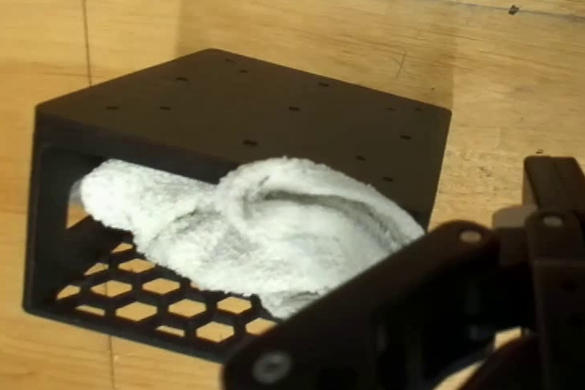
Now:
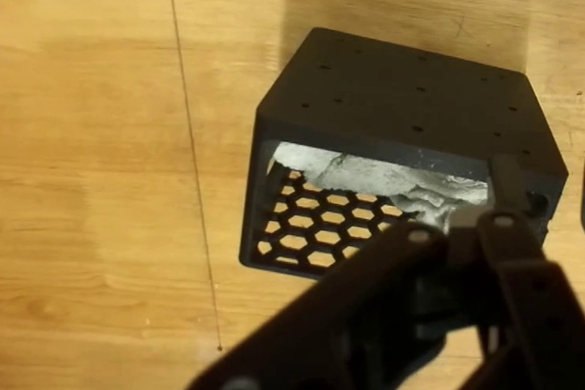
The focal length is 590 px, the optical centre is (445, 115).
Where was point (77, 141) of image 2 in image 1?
out of view
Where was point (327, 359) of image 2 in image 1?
on the gripper
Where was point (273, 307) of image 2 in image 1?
out of view
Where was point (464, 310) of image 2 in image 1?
on the gripper
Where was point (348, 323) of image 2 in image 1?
on the gripper
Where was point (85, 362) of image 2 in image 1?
out of view
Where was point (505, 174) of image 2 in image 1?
on the gripper
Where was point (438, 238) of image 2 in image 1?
on the gripper
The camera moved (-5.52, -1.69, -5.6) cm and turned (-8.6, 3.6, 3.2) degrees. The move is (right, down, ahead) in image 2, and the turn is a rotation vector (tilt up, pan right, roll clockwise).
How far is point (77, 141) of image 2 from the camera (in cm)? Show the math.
Match in image 1: out of view, so can't triangulate
Estimated depth ~ 38.9 cm
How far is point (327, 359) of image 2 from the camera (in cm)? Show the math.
Match in image 1: it moves with the camera, so can't triangulate
Estimated depth ~ 8.8 cm
